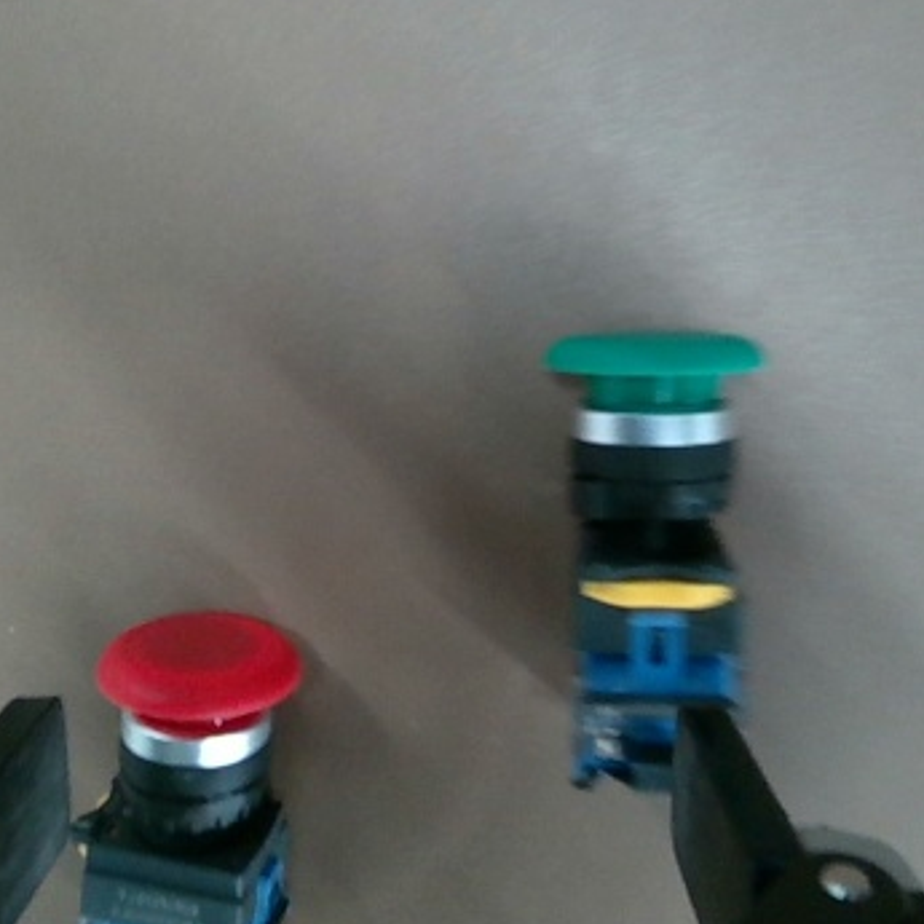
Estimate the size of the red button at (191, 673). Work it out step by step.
Physical size ≈ 3.7 cm
Edges: (100, 682), (300, 664)
Apparent size = √((300 - 100)² + (682 - 664)²) = 201 px
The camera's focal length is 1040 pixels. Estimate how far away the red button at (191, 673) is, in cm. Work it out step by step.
Distance from the camera = focal length × physical size / apparent size = 1040 × 3.7 / 201 = 19.1 cm
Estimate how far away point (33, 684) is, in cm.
22.9
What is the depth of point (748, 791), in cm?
12.2
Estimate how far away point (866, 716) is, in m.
0.203
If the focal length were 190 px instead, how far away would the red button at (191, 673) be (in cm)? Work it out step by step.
Distance from the camera = focal length × physical size / apparent size = 190 × 3.7 / 201 = 3.5 cm
